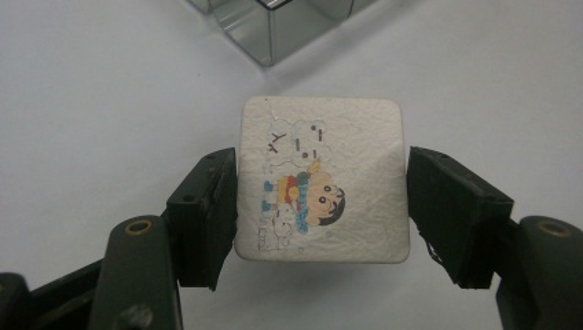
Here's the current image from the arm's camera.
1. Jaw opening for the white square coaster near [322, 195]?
around 50 millimeters
